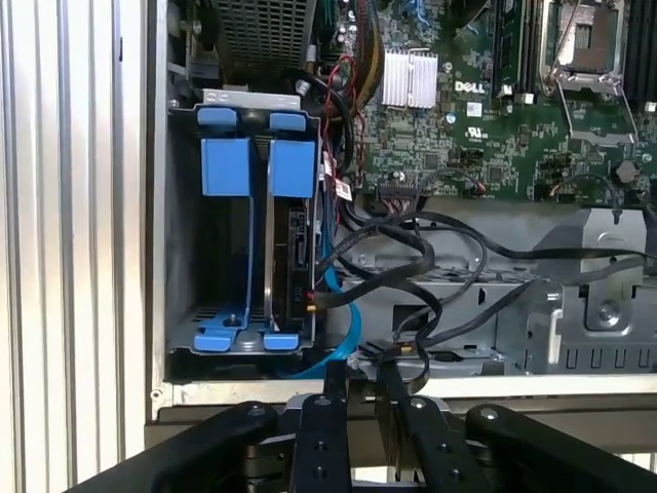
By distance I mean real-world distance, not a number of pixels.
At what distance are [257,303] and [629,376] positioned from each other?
204 mm

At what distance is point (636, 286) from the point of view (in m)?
0.283

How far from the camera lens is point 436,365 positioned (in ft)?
0.753

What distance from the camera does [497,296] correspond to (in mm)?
268

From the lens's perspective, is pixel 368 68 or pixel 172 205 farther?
pixel 368 68

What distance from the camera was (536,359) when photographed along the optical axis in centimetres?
22.2

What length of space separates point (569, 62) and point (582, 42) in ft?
0.070

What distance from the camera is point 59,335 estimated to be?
323mm

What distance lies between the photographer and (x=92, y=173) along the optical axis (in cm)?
32.0

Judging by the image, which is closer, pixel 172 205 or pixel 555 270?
pixel 172 205

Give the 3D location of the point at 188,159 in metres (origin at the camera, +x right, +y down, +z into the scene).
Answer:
(-0.073, -0.049, 0.213)

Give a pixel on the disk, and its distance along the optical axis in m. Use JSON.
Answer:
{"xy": [296, 257], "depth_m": 0.197}

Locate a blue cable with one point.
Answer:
(353, 330)

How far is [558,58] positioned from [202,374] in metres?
0.373

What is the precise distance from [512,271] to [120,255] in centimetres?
32.2

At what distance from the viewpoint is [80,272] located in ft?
1.060

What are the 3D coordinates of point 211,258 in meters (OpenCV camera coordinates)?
(-0.088, 0.005, 0.308)

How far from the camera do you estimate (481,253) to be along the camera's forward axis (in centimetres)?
35.9

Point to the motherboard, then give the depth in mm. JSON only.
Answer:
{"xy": [462, 134], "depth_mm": 339}
